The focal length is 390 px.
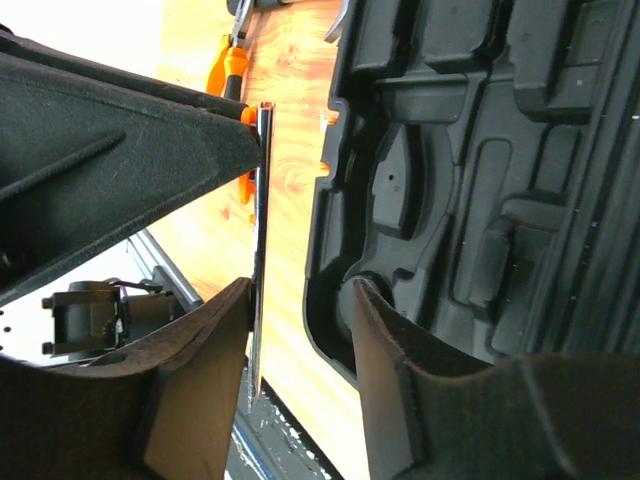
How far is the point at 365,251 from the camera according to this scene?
235 millimetres

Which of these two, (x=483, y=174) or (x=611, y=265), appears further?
(x=483, y=174)

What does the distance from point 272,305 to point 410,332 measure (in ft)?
0.842

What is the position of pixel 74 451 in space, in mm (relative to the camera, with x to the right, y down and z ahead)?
(-28, 25, 45)

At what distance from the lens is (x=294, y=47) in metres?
0.318

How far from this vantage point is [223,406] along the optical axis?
0.101m

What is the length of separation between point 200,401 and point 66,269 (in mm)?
54

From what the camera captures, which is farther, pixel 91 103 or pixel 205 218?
pixel 205 218

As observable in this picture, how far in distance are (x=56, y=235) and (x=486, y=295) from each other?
0.496 ft

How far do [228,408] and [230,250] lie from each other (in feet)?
1.015

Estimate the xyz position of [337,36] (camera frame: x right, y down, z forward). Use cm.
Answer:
(1.4, -13.4, 25.7)

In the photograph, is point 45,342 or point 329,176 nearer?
point 329,176

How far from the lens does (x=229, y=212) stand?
0.410 metres

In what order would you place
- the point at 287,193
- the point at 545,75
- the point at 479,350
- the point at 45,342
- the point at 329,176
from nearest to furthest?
the point at 545,75 < the point at 479,350 < the point at 329,176 < the point at 287,193 < the point at 45,342

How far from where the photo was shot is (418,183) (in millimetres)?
200

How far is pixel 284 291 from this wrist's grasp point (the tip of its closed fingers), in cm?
17.8

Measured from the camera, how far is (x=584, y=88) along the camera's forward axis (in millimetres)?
136

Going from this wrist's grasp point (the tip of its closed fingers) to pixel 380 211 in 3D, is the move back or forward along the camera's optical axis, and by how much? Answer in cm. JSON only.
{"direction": "forward", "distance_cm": 6.3}

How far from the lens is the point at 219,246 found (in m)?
0.427

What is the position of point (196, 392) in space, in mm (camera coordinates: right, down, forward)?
(-24, 31, 78)

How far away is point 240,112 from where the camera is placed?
0.113 m

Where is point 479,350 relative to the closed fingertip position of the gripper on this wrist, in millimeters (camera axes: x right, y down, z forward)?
(77, 30, 20)

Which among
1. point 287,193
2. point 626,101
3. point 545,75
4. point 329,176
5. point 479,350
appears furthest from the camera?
point 287,193

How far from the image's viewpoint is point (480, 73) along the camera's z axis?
0.176 metres

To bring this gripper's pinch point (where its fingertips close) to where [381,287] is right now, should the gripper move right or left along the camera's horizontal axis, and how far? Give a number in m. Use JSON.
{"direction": "right", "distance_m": 0.043}

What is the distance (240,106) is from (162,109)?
0.024 metres

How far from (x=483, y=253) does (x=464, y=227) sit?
0.029m
